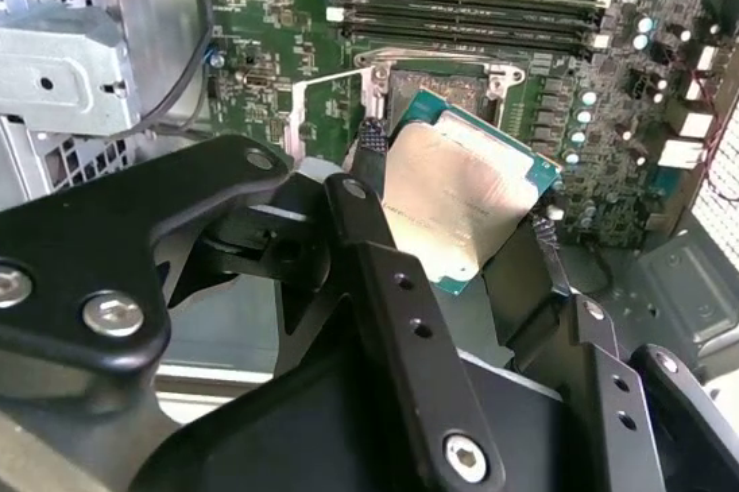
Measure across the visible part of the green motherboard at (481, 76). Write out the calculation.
True size: about 27.7 cm
Edge pixels: (220, 66), (677, 84)
Size in the image = sqrt((677 - 220)^2 + (84 - 66)^2) = 457 px
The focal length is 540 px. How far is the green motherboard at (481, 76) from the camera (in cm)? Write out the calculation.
Distance = focal length * true size / size in the image = 540 * 27.7 / 457 = 32.7 cm
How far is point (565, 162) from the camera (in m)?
0.35
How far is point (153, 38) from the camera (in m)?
0.33
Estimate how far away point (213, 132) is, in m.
0.35
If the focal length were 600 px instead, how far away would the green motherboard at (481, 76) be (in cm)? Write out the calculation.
Distance = focal length * true size / size in the image = 600 * 27.7 / 457 = 36.4 cm
